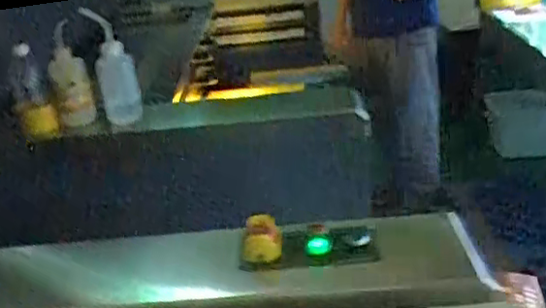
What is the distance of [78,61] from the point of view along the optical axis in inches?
50.92

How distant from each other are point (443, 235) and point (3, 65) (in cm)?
95.5

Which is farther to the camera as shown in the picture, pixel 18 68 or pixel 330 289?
pixel 18 68

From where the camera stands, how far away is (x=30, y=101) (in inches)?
53.77

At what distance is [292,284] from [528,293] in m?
1.035

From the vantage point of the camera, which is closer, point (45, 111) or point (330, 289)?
point (330, 289)

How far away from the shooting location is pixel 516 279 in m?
1.671

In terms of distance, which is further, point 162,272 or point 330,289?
point 162,272

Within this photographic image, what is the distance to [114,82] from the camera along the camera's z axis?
1.352 metres

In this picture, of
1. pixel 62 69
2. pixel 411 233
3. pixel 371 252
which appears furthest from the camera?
pixel 62 69

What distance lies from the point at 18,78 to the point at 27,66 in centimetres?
4.4

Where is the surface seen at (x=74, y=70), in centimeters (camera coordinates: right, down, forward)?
(-41.1, -17.2, 129.5)

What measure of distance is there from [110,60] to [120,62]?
0.072 ft

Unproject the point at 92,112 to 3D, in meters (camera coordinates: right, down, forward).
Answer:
(-0.390, -0.090, 1.355)

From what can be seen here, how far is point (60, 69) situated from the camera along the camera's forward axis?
130.0cm

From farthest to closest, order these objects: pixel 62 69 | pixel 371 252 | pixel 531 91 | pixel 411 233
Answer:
pixel 531 91, pixel 62 69, pixel 411 233, pixel 371 252

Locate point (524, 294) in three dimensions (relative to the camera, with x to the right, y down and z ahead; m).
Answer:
(0.657, 0.368, 1.647)

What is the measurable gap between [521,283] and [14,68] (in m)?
1.350

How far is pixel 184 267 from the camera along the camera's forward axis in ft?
3.318

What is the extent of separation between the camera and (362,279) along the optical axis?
0.877m

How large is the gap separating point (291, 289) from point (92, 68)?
72.7 centimetres

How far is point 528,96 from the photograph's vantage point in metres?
2.609

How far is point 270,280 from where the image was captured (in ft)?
2.852
